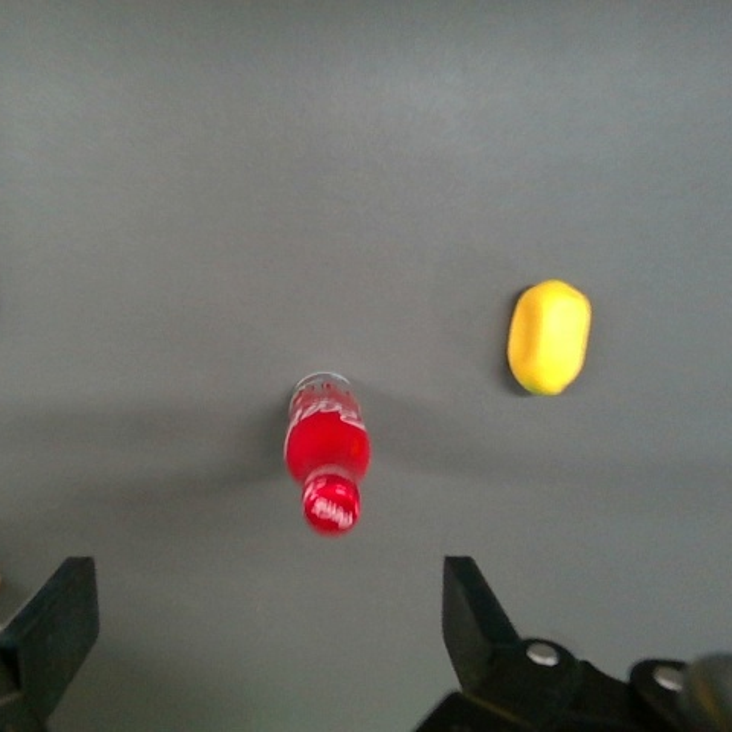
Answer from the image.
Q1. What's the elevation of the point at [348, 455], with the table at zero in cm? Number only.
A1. 15.5

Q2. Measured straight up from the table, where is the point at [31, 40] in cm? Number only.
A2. 0.0

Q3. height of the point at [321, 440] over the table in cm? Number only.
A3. 14.7

